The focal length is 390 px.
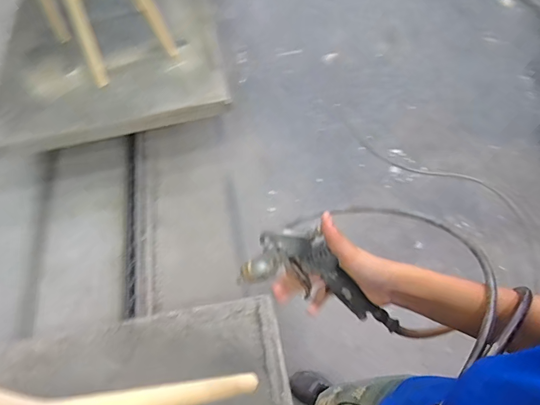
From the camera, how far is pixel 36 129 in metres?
1.729

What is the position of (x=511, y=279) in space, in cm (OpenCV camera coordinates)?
(99.5, 31.9, 160.1)

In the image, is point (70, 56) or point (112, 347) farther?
point (70, 56)

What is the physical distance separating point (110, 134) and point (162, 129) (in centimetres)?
23.6

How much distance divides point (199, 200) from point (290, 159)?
1.515ft

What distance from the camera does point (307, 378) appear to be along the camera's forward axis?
4.299 ft

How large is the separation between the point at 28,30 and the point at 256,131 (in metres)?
1.096

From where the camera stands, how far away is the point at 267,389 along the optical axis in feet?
3.190

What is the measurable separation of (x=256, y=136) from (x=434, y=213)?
0.867 meters

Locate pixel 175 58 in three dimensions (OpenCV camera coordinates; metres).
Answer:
(-0.404, -0.612, 1.712)

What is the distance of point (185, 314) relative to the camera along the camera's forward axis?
1102 mm

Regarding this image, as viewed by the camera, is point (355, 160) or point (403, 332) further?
point (355, 160)

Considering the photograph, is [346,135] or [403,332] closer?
[403,332]

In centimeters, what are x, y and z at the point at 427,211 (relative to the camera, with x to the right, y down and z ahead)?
(69.8, 4.1, 173.4)

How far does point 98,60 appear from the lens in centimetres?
161.1

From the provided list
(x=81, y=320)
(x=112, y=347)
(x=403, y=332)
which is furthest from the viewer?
(x=81, y=320)

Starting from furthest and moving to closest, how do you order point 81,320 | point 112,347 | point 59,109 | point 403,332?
point 59,109, point 81,320, point 112,347, point 403,332

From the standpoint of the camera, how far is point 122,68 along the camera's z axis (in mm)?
1743

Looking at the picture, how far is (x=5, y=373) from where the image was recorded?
1.003 m

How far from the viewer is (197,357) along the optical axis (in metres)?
1.000

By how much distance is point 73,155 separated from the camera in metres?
1.803

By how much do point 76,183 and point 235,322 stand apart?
1174 millimetres

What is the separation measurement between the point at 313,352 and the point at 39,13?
1.828 metres
